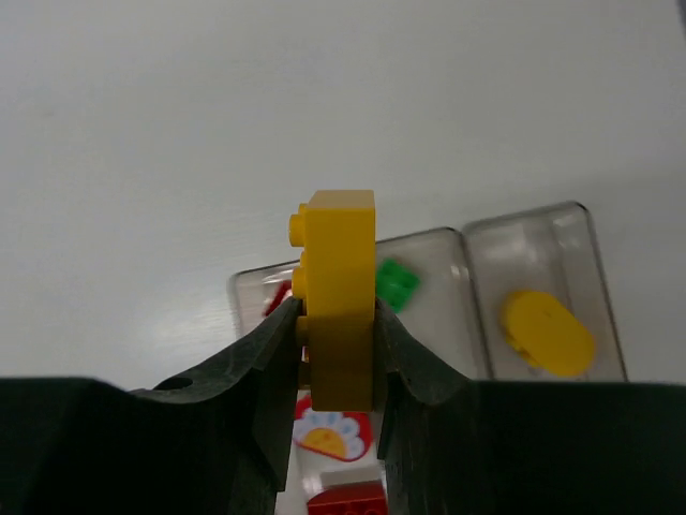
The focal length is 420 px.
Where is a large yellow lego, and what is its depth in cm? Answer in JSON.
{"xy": [334, 225], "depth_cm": 11.6}
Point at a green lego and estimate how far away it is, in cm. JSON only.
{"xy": [397, 283], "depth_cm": 31.1}
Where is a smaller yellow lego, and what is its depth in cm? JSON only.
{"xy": [541, 329], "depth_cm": 28.6}
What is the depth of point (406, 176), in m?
0.337
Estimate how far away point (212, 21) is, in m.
0.367
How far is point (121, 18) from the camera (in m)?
0.380
